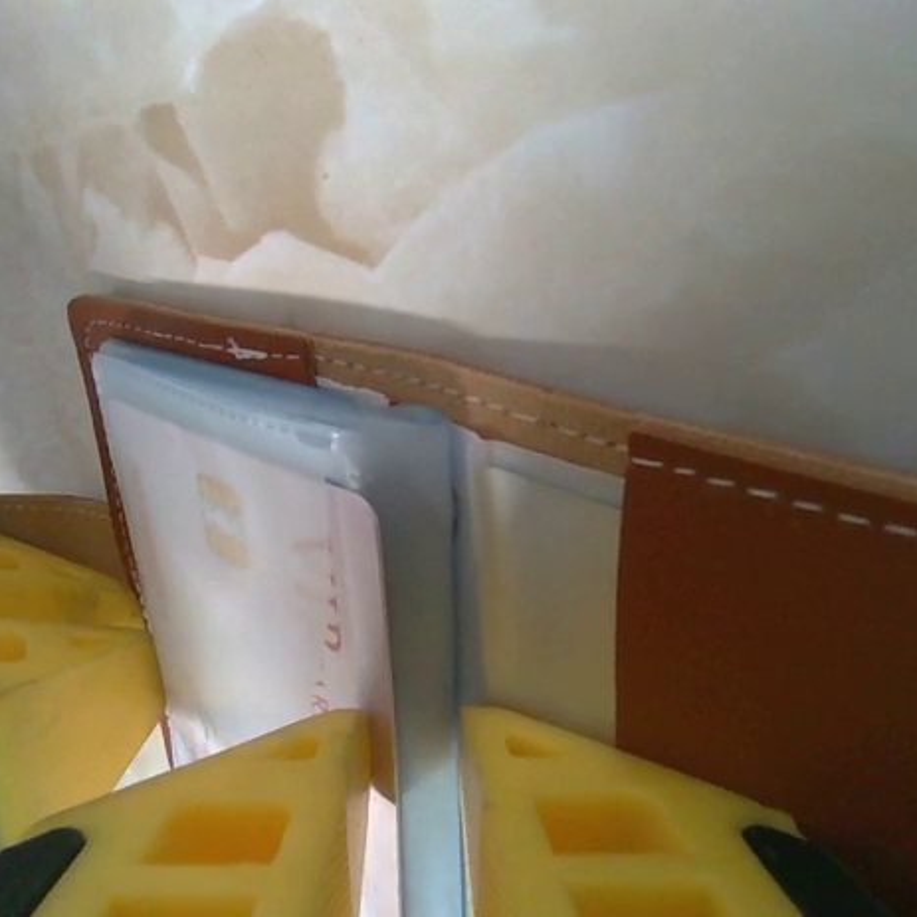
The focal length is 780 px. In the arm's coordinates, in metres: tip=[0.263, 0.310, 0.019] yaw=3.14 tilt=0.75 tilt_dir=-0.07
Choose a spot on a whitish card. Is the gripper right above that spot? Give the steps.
Whitish card: at (272, 601)
Where the gripper would land: (415, 744)
Gap right in the image ≈ -0.020 m
Gap up in the image ≈ 0.014 m
Image right, in the arm's axes = (cos(yaw), sin(yaw)) = (cos(3.14), sin(3.14)) = (-1.000, 0.002)
Image up, in the arm's axes = (-sin(yaw), cos(yaw)) = (-0.002, -1.000)
Move = gap right × image right + gap up × image up = -0.020 × (-1.000, 0.002) + 0.014 × (-0.002, -1.000) = (0.020, -0.014) m
Target = tip + move = (0.263, 0.310) + (0.020, -0.014) = (0.283, 0.296) m
Length of the move = √(0.020² + (-0.014)²) = 0.024 m
Lined up (within 0.02 m)? 0.024 ≥ 0.02, so no
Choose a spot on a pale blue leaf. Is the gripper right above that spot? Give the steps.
Pale blue leaf: at (432, 561)
Where the gripper would land: (415, 744)
Gap right in the image ≈ 0.000 m
Gap up in the image ≈ 0.024 m
Image right, in the arm's axes = (cos(yaw), sin(yaw)) = (cos(3.14), sin(3.14)) = (-1.000, 0.002)
Image up, in the arm's axes = (-sin(yaw), cos(yaw)) = (-0.002, -1.000)
Move = gap right × image right + gap up × image up = 0.000 × (-1.000, 0.002) + 0.024 × (-0.002, -1.000) = (0.000, -0.024) m
Target = tip + move = (0.263, 0.310) + (0.000, -0.024) = (0.263, 0.286) m
Length of the move = √(0.000² + (-0.024)²) = 0.024 m
Lined up (within 0.02 m)? 0.024 ≥ 0.02, so no
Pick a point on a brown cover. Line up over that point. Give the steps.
Brown cover: at (826, 642)
Where the gripper would land: (415, 744)
Gap right in the image ≈ 0.038 m
Gap up in the image ≈ 0.031 m
Image right, in the arm's axes = (cos(yaw), sin(yaw)) = (cos(3.14), sin(3.14)) = (-1.000, 0.002)
Image up, in the arm's axes = (-sin(yaw), cos(yaw)) = (-0.002, -1.000)
Move = gap right × image right + gap up × image up = 0.038 × (-1.000, 0.002) + 0.031 × (-0.002, -1.000) = (-0.038, -0.031) m
Target = tip + move = (0.263, 0.310) + (-0.038, -0.031) = (0.225, 0.279) m
Length of the move = √((-0.038)² + (-0.031)²) = 0.049 m
Lined up to begin with (within 0.02 m)? 0.049 ≥ 0.02, so no
